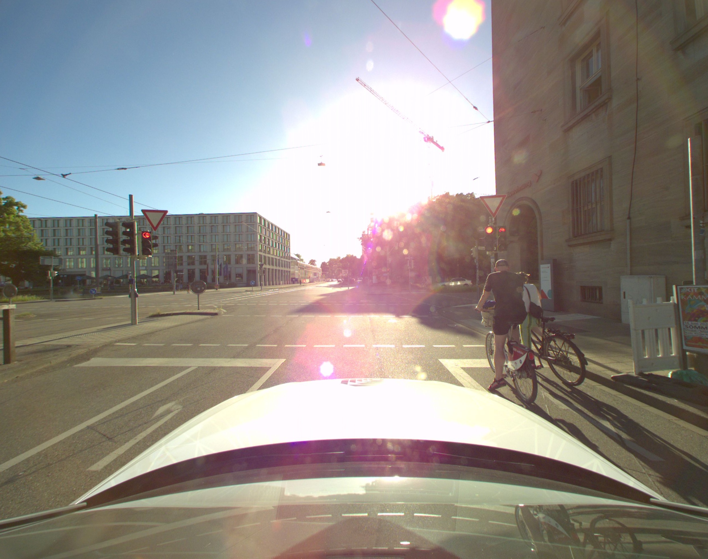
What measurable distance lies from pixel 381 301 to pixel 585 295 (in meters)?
11.3

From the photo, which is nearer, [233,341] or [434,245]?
[233,341]

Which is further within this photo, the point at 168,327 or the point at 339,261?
the point at 339,261

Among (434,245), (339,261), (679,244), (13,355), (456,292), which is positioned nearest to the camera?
(13,355)

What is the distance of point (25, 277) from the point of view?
37649 mm

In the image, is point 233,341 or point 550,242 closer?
point 233,341

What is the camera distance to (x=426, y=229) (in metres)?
47.1

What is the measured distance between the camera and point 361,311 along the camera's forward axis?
12.8m

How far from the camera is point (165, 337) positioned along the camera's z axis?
727 centimetres

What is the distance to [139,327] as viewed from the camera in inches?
338

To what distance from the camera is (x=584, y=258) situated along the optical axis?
8829 millimetres

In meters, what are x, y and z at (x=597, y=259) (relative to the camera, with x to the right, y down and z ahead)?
(7.53, -0.56, 8.36)

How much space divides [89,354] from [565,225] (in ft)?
46.9

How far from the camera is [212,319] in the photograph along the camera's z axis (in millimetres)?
10326

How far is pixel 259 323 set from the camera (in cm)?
951

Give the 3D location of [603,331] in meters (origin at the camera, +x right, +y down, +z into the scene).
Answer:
(6.04, 1.31, 6.54)

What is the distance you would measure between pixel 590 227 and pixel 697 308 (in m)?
6.27

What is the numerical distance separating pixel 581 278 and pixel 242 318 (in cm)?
1248

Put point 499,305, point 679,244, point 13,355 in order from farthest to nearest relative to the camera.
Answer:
point 679,244, point 13,355, point 499,305

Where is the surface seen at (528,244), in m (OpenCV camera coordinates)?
(8.74, -1.69, 13.69)

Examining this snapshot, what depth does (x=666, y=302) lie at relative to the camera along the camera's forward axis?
3.70m

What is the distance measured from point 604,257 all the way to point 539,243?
2.98 metres

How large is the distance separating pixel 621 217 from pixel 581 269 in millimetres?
2029
